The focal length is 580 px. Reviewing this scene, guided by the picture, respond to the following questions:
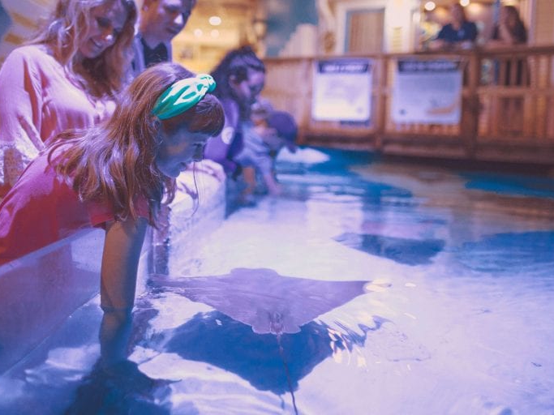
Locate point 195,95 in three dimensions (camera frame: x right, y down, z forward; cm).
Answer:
(-24, -33, 166)

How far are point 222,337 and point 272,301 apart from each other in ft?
1.54

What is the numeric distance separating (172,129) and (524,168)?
8.81 metres

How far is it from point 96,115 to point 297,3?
12516mm

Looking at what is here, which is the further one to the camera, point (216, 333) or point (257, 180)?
point (257, 180)

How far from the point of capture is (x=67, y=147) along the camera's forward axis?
1.74 metres

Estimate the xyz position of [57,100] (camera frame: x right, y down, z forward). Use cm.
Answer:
(-92, -45, 241)

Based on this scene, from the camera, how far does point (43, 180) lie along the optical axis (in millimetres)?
1675

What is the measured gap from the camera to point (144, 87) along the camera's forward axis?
1699 millimetres

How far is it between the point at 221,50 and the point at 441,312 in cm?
1623

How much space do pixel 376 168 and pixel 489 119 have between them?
6.71ft

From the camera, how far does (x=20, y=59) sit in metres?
2.31

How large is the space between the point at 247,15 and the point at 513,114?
26.8 ft

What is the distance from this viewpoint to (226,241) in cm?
365

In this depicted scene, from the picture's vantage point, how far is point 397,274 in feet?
9.98

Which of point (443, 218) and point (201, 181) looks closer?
point (201, 181)

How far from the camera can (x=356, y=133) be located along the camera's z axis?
35.6 feet

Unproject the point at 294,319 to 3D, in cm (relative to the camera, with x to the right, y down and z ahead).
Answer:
(7, 44, 224)

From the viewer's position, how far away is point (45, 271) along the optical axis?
170 centimetres

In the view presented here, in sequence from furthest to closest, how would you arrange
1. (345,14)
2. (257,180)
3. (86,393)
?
(345,14) → (257,180) → (86,393)

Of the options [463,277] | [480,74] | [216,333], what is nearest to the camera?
[216,333]

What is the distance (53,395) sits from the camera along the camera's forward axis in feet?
4.94
